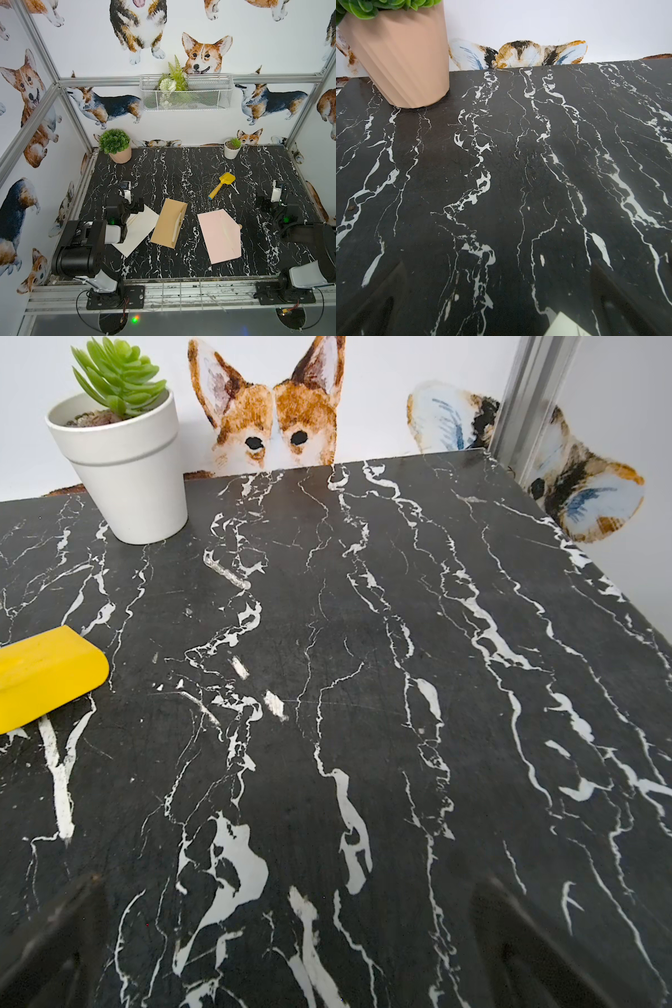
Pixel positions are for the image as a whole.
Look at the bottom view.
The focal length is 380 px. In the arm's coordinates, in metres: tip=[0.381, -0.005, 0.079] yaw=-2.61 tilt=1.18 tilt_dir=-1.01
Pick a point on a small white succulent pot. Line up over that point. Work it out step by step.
Small white succulent pot: at (131, 475)
Spot straight below the gripper: (304, 937)
Gap right in the image ≈ -0.117 m
Gap up in the image ≈ 0.255 m
Image right, in the arm's axes = (cos(yaw), sin(yaw)) = (cos(-2.61), sin(-2.61)) = (-0.862, -0.507)
Image up, in the arm's axes = (-sin(yaw), cos(yaw)) = (0.507, -0.862)
Move = gap right * image right + gap up * image up = -0.117 * (-0.862, -0.507) + 0.255 * (0.507, -0.862) = (0.230, -0.160) m
New position = tip + move = (0.381, -0.005) + (0.230, -0.160) = (0.611, -0.165) m
Length of the move = sqrt(0.230^2 + (-0.160)^2) = 0.280 m
Already lined up (within 0.02 m)? 0.280 >= 0.02, so no
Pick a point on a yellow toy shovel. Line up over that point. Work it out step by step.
Yellow toy shovel: at (2, 684)
Spot straight below the gripper: (304, 937)
Gap right in the image ≈ -0.157 m
Gap up in the image ≈ 0.103 m
Image right, in the arm's axes = (cos(yaw), sin(yaw)) = (cos(-2.61), sin(-2.61)) = (-0.862, -0.507)
Image up, in the arm's axes = (-sin(yaw), cos(yaw)) = (0.507, -0.862)
Move = gap right * image right + gap up * image up = -0.157 * (-0.862, -0.507) + 0.103 * (0.507, -0.862) = (0.188, -0.009) m
New position = tip + move = (0.381, -0.005) + (0.188, -0.009) = (0.569, -0.014) m
Length of the move = sqrt(0.188^2 + (-0.009)^2) = 0.188 m
Already lined up (within 0.02 m)? 0.188 >= 0.02, so no
